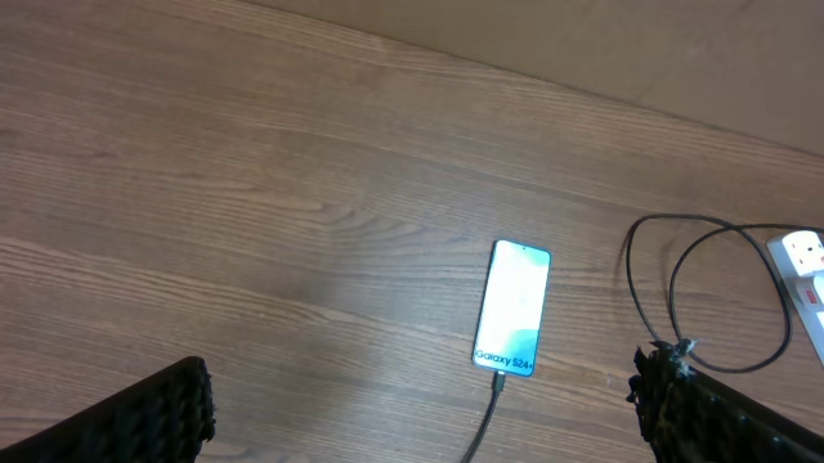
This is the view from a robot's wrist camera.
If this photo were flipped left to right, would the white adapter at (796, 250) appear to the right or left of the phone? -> Left
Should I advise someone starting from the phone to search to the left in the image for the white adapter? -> No
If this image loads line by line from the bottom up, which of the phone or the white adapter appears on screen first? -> The phone
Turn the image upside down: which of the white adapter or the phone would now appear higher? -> The phone
